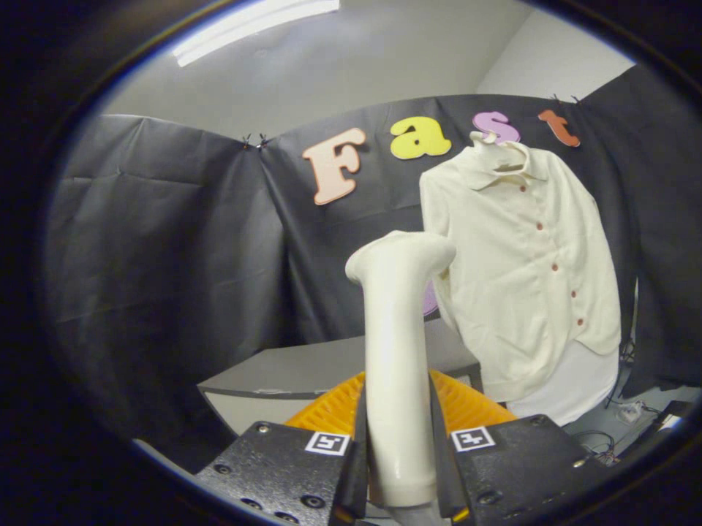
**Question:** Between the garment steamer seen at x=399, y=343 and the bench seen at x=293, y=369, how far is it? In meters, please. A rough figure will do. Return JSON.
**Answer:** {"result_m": 0.37}

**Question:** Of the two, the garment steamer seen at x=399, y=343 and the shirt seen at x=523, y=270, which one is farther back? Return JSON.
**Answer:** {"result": "shirt"}

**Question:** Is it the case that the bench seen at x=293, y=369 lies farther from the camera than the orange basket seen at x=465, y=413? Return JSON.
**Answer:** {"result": true}

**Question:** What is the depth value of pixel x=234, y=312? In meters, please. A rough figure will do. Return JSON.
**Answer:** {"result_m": 0.63}

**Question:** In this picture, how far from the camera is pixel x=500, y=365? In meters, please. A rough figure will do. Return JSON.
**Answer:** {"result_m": 0.35}

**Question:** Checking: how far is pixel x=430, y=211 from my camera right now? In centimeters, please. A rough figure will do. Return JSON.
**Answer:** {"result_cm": 45}

